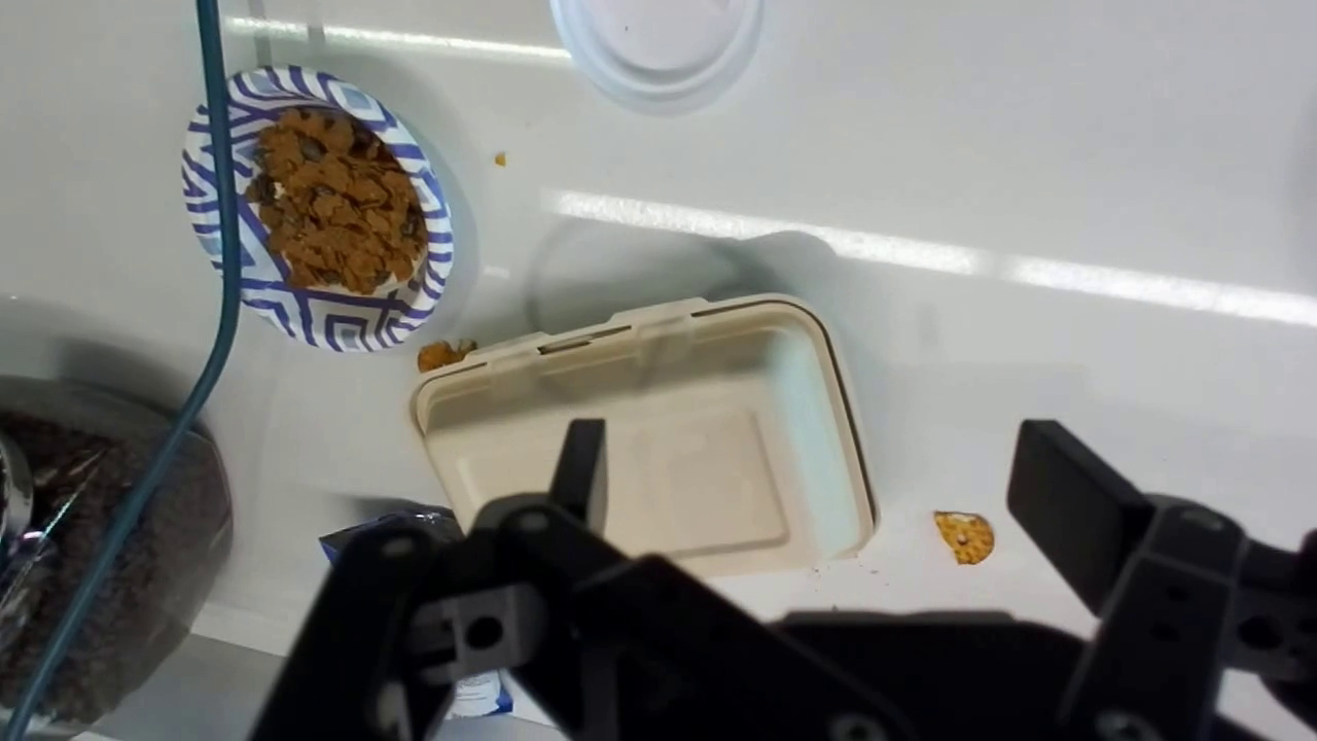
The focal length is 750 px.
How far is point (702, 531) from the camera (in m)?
0.377
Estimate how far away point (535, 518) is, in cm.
11.5
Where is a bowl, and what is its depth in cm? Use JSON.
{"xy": [345, 322], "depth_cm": 42.6}
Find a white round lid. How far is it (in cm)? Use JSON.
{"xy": [661, 49], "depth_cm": 34.4}
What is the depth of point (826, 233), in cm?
36.7
